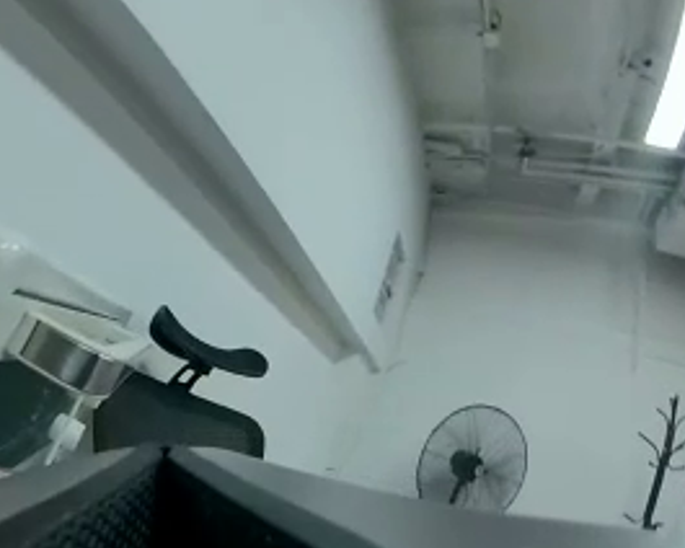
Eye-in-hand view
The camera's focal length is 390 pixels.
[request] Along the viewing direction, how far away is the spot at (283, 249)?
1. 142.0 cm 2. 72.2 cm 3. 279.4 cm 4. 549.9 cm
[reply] 1
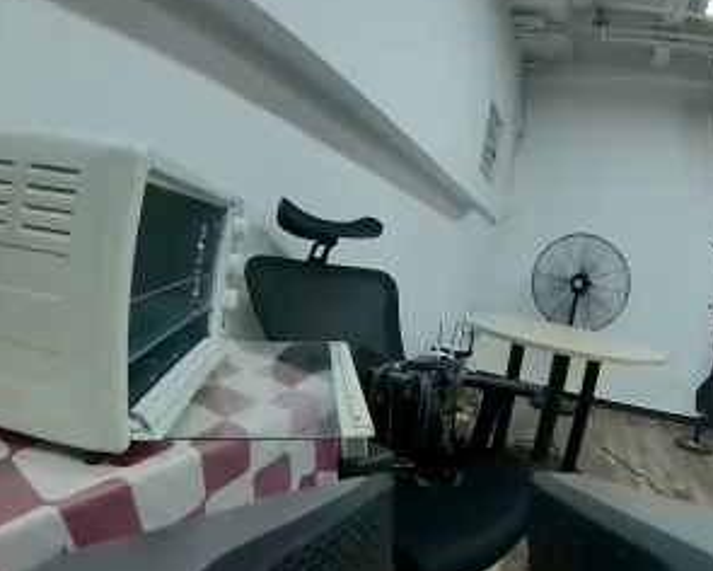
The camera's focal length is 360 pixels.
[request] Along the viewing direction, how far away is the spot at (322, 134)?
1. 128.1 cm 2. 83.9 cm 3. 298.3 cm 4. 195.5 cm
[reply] 1
